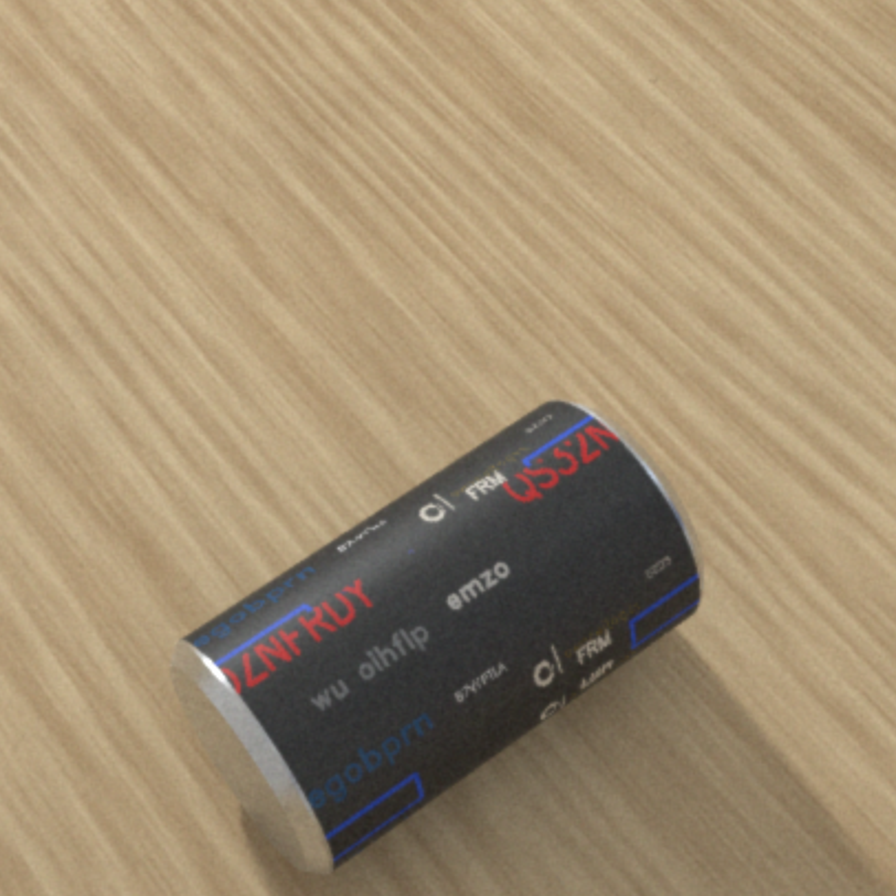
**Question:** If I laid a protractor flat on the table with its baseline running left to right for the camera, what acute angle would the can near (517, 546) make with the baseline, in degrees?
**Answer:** 37

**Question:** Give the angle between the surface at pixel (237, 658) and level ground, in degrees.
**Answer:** 17

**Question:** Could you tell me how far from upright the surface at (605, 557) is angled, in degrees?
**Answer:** 54

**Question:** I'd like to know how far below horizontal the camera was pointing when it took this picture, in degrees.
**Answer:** 58

